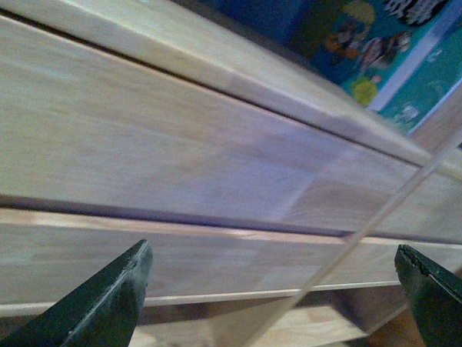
how far ahead along the gripper direction is the bright cartoon cover located at (384, 46)
Give it in cm. Just the number.
38.9

Vertical offset of the bright cartoon cover located at (384, 46) w.r.t. gripper axis, tool frame. Give it in cm. Just the number. Positive means down.
-2.9

Check whether the bright cartoon cover located at (384, 46) lies right of the TCP. Reply YES or NO.
YES.

